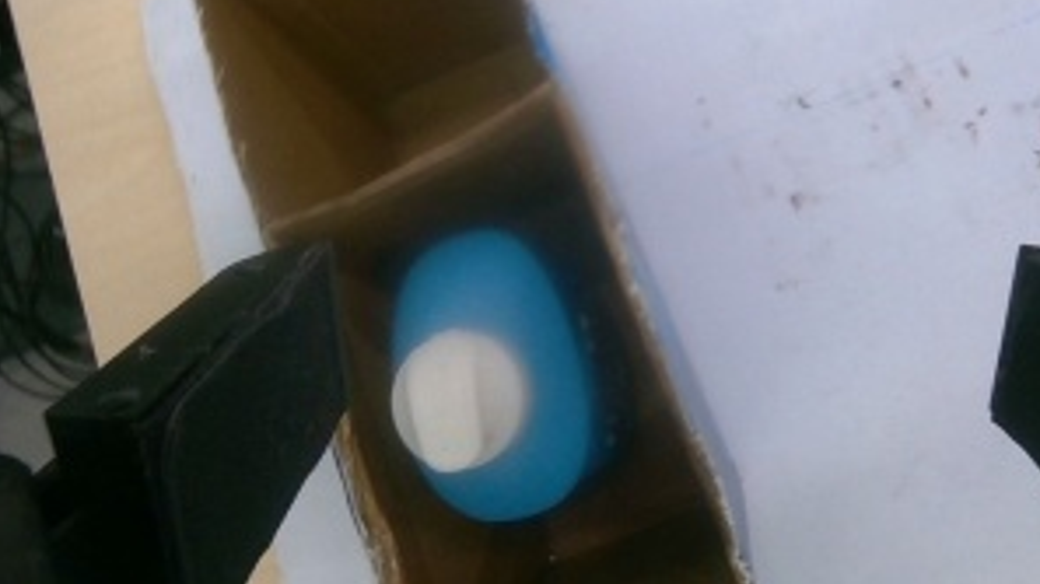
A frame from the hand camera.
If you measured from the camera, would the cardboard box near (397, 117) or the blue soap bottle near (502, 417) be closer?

The blue soap bottle is closer.

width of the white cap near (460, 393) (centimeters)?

Roughly 3.1 centimeters.

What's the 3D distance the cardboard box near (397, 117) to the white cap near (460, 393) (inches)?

About 10.0 inches.

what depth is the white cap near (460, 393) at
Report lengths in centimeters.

I'd estimate 17.3 centimeters.

